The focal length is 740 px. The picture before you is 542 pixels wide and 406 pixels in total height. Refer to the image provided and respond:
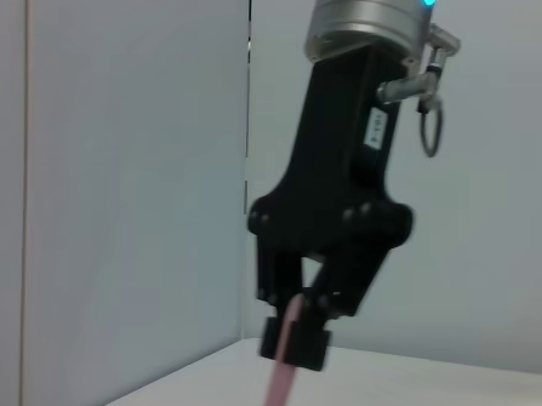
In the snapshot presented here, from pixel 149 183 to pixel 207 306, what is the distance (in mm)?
199

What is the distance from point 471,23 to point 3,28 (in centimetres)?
55.5

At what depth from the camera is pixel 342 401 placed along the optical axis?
714 millimetres

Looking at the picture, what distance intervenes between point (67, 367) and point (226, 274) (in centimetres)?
31.3

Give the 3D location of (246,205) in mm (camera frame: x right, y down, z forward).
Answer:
(-32, 3, 971)

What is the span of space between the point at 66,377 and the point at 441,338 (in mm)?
464

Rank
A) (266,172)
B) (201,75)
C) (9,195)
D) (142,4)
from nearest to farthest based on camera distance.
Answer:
(9,195)
(142,4)
(201,75)
(266,172)

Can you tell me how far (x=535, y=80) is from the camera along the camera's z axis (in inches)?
34.05

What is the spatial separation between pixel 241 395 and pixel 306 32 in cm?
46.8

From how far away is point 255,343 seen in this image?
0.936 m

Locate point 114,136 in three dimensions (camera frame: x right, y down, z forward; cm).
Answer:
(-14.6, -6.2, 68.7)

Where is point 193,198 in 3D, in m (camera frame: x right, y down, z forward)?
(-0.088, -0.006, 0.837)

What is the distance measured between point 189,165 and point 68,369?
0.902 feet

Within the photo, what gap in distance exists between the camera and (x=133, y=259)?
72.6 cm

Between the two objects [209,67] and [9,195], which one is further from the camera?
[209,67]

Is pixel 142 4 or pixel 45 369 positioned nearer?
pixel 45 369

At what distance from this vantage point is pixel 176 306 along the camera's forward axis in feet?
2.656

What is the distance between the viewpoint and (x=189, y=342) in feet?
2.751

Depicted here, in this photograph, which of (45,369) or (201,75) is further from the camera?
(201,75)

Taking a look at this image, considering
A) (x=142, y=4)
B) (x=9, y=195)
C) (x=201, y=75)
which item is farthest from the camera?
(x=201, y=75)

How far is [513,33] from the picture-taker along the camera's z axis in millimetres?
870

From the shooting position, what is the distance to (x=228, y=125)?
2.996ft

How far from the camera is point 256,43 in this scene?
3.159 ft
